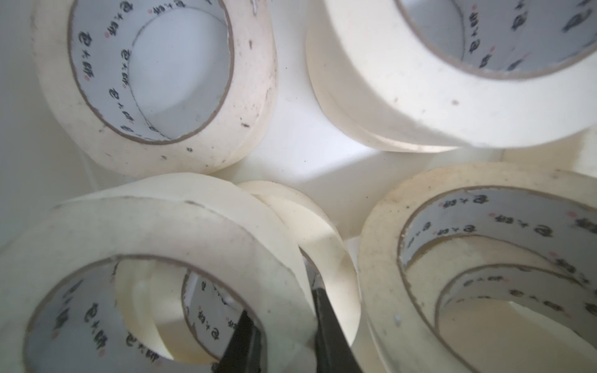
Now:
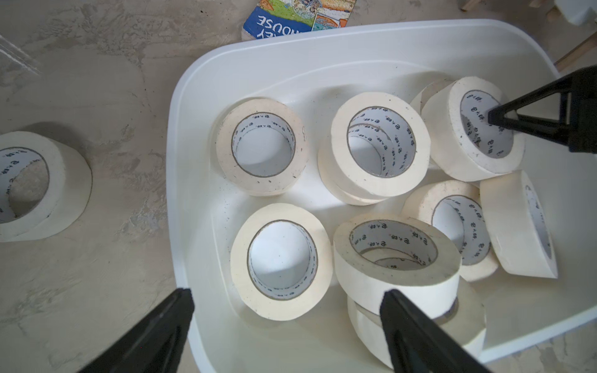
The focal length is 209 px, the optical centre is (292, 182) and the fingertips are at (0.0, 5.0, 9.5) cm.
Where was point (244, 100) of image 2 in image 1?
out of view
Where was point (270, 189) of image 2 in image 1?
[196, 168]
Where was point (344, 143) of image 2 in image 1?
out of view
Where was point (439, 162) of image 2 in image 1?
out of view
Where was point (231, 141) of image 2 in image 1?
[72, 66]
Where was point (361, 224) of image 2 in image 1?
[422, 205]
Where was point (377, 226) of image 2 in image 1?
[460, 202]
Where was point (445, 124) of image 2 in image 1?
out of view
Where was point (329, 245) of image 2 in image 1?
[349, 271]
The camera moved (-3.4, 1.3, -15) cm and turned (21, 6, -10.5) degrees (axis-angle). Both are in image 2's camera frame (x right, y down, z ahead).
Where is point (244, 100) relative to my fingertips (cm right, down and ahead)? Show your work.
Same point in image 1: out of view, so can't triangulate
Estimated depth ≈ 28.7 cm
Right of the camera ≈ -6.6 cm
Down from the camera ≈ -10.5 cm
Offset = (right, down, depth) − fingertips = (-6.6, -10.5, 28.7) − (0.0, 5.0, 9.5) = (-6.6, -15.5, 19.2) cm
Between the fingers? no
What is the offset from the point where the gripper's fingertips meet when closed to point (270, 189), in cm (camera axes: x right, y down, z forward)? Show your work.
Same point in image 1: (196, 168)
Lens distortion: small
With the camera's turn undone = (196, 168) rotated by (-21, -6, 10.5) degrees = (162, 226)
Disparity in x = 162 − 270 = -108 px
Pixels from centre = 162 − 292 = -130 px
Depth = (focal length × move right − pixels from centre × move ahead) / disparity = (209 × (-3.4) − (-130) × (-15)) / (-108) = (-710.6 − 1950) / (-108) = -2660.6 / (-108) = 24.6 cm
Right of the camera = (x − centre x) × depth / focal length = (270 − 292) × 24.6 / 209 = -2.6 cm
Down from the camera = (y − centre y) × depth / focal length = (189 − 182) × 24.6 / 209 = 0.8 cm
Offset = (right, down, depth) − fingertips = (-2.6, 0.8, 24.6) − (0.0, 5.0, 9.5) = (-2.6, -4.2, 15.1) cm
Between the fingers? no
